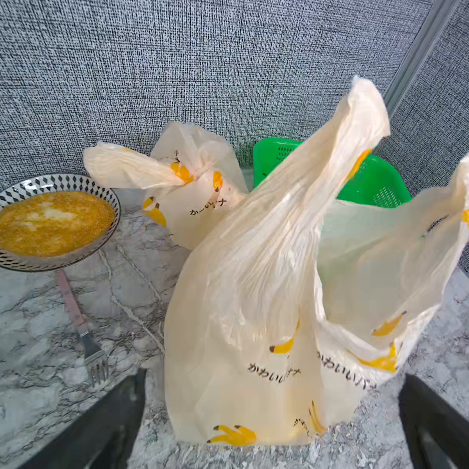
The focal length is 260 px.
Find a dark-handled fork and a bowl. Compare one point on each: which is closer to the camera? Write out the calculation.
Dark-handled fork: pixel (97, 362), depth ≈ 36.9 cm
Bowl: pixel (47, 183), depth ≈ 49.8 cm
Compare the depths: 36.9 < 49.8
Closer to the camera: dark-handled fork
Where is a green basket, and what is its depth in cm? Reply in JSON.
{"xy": [376, 186], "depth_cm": 68.7}
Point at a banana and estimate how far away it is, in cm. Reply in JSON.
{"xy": [243, 437], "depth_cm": 24.9}
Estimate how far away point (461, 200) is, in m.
0.208
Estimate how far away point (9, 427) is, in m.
0.314
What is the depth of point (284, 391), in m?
0.228
